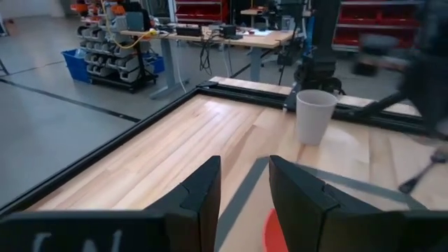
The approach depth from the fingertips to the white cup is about 37 cm.
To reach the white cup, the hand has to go right.
